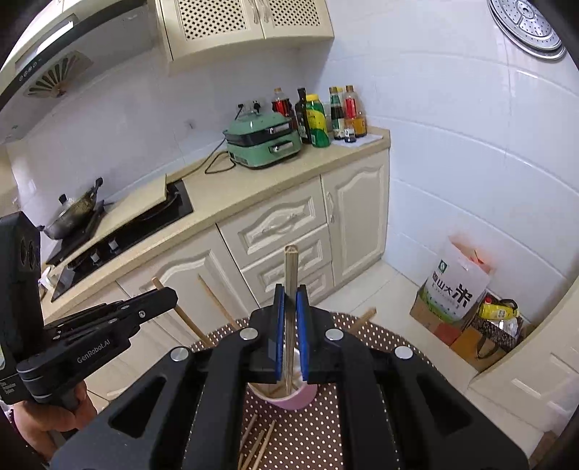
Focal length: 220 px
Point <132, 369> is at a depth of 74.7 centimetres.
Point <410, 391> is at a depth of 4.7 centimetres.
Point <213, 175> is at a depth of 91.2 centimetres.
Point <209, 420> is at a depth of 4.0 centimetres.
